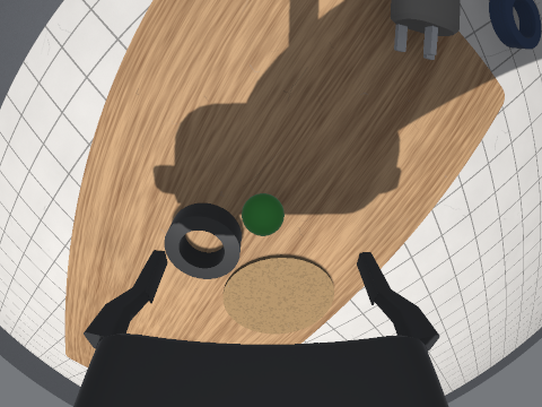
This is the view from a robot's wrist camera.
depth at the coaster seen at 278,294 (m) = 0.221
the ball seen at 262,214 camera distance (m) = 0.161
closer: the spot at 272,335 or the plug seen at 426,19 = plug seen at 426,19
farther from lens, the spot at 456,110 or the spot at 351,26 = spot at 456,110
